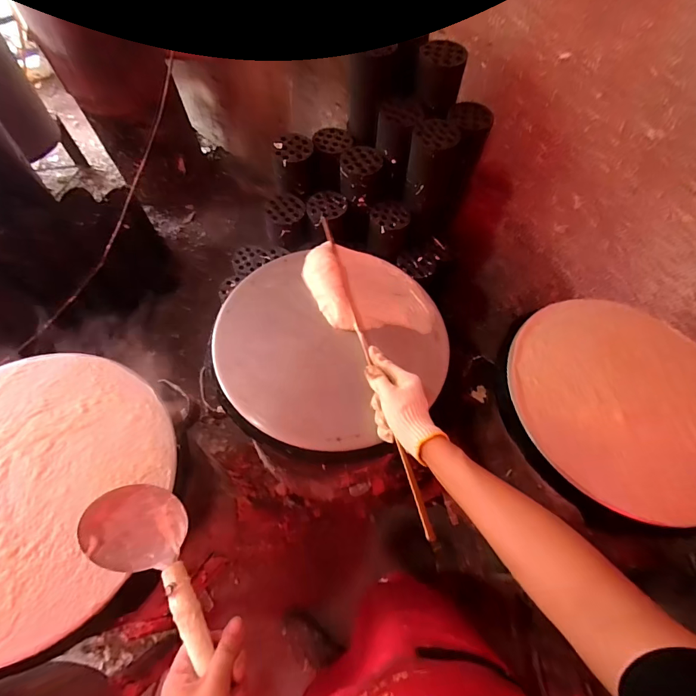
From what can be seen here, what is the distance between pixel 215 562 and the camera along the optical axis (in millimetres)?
782

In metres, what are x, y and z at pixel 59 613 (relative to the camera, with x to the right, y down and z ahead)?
(-0.324, 0.299, 0.432)

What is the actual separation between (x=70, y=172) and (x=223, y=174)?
73.5 centimetres

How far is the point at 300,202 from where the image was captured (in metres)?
0.946

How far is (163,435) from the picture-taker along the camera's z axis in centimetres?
53.5

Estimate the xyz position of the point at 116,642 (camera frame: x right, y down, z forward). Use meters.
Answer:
(-0.630, 0.800, 1.043)

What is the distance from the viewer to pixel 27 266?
1.019 m

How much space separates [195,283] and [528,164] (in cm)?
132.8

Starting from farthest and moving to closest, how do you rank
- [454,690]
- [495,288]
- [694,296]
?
[495,288] > [694,296] > [454,690]

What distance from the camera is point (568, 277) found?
3.798ft

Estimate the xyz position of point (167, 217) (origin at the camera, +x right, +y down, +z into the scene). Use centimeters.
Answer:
(-82.1, -59.6, 174.5)

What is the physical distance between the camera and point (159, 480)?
50.7 cm

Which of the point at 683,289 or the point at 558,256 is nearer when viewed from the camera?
the point at 683,289

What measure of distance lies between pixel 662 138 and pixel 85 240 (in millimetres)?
1502

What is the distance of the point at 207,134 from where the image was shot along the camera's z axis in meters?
1.944

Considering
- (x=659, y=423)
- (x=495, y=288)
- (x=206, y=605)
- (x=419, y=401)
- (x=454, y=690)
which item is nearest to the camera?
(x=454, y=690)

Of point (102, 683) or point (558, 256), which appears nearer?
point (102, 683)

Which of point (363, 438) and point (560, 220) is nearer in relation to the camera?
point (363, 438)

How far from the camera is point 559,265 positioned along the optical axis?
115.3 centimetres

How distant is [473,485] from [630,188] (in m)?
0.901

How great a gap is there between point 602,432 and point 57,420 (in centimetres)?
78.6

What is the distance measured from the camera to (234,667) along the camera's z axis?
0.333 m

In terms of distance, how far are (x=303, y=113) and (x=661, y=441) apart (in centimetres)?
145.4
